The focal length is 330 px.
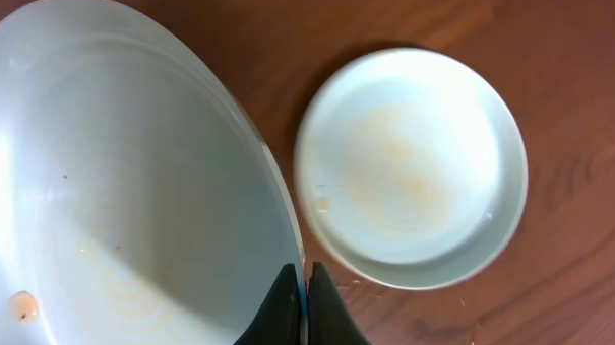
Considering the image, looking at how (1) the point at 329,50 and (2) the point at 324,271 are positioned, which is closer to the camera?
(2) the point at 324,271

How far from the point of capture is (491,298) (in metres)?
0.289

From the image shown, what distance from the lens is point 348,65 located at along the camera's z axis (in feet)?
0.922

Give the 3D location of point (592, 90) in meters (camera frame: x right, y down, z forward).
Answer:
(0.280, -0.081, 0.328)

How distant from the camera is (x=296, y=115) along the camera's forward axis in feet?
0.902

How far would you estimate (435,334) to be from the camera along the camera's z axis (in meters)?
0.277

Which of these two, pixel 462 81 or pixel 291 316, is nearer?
pixel 291 316

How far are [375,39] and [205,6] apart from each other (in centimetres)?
14.8

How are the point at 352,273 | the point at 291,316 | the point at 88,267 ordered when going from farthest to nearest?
1. the point at 352,273
2. the point at 88,267
3. the point at 291,316

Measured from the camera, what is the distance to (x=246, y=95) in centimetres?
27.0

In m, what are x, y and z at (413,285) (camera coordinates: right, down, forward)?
(0.087, 0.093, 0.272)

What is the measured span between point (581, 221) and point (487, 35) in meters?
0.197

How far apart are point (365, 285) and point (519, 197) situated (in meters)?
0.157

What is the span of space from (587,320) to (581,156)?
0.493 ft

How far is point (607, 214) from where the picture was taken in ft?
1.040

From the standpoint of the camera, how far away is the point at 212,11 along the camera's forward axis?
272 millimetres

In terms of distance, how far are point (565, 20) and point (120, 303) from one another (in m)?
0.438

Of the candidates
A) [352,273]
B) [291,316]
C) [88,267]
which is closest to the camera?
[291,316]

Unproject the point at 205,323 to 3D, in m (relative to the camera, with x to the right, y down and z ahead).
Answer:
(-0.038, 0.056, 0.122)

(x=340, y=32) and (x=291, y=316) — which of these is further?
(x=340, y=32)

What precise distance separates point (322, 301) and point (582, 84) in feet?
1.272

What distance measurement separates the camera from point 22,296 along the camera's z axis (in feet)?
0.449

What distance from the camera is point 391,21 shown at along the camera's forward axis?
29.8cm
